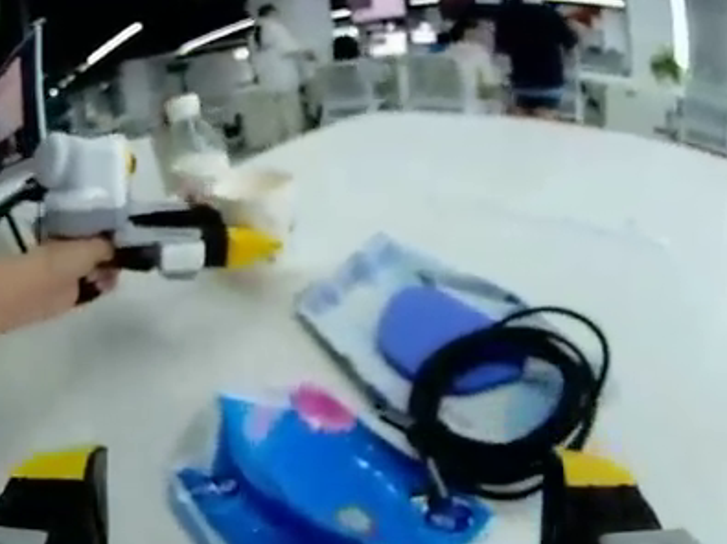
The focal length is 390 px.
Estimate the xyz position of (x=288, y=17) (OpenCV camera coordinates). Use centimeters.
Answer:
(-87.2, -331.6, 423.2)

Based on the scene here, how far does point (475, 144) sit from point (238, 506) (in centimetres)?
68.3

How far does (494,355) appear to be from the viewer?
217 mm

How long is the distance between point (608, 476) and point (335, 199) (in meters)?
0.465

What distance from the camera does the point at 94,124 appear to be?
13.215 feet

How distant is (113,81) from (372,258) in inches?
219.05

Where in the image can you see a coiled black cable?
(510, 396)

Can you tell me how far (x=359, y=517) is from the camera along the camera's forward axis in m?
0.140

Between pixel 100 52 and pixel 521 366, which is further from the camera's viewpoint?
pixel 100 52

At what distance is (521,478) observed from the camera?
5.74 inches

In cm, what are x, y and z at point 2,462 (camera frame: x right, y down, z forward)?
(-26.4, 14.3, 17.0)

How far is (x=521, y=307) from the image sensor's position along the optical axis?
26.6 cm

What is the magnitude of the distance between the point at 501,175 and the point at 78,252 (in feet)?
1.681

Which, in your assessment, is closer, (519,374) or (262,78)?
(519,374)

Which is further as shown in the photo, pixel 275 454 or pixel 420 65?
pixel 420 65

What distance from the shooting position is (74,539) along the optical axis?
0.048 meters

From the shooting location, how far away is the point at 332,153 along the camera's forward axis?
28.57 inches

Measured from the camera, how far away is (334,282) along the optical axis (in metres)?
0.302
